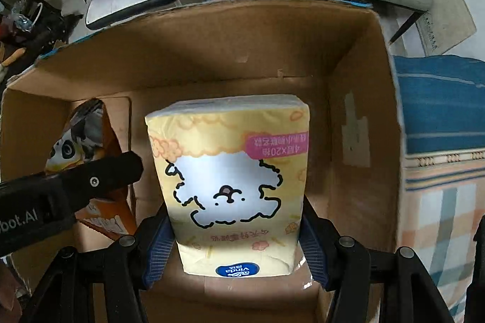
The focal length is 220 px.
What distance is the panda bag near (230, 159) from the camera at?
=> 8.3 cm.
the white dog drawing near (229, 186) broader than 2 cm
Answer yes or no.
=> Yes.
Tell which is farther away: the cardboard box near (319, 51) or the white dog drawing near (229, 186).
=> The cardboard box.
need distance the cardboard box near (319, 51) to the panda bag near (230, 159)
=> 10.5 cm.
